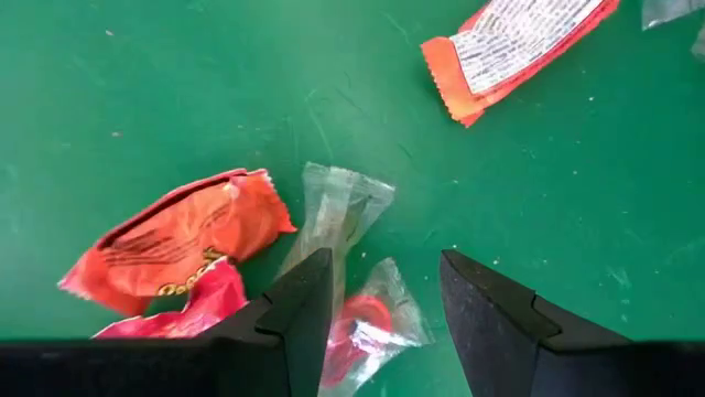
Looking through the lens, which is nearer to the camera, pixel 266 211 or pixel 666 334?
pixel 266 211

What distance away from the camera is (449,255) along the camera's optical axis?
102mm

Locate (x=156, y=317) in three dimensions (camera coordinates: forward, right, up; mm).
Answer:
(139, -78, -45)

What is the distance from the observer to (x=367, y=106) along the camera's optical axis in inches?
6.01

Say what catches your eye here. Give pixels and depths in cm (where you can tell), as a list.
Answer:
- clear-wrapped red candy (369, 321)
- orange-wrapped candy (182, 243): 13.3 cm

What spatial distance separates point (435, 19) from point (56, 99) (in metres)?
0.16

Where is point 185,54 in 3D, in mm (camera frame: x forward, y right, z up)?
(148, -71, 61)

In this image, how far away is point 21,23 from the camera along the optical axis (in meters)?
0.14

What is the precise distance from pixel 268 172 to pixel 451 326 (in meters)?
0.10

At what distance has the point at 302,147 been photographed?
151mm

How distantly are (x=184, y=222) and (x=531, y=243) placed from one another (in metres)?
0.14

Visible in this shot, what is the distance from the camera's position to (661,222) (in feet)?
0.53

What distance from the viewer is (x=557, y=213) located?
0.518 feet

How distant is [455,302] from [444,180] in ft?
0.24

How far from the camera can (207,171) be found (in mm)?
149

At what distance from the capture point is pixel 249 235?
0.14 meters
